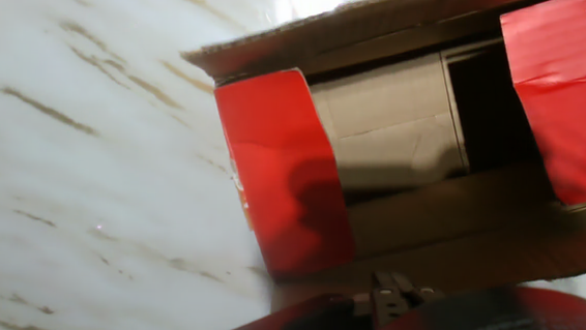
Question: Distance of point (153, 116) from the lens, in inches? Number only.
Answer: 16.2

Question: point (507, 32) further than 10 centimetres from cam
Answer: yep

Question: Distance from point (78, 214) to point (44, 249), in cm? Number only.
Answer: 4.7

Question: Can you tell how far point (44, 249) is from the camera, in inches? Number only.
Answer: 17.1

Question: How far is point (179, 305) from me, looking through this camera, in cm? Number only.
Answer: 43.7

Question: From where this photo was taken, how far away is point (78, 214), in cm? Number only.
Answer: 42.8

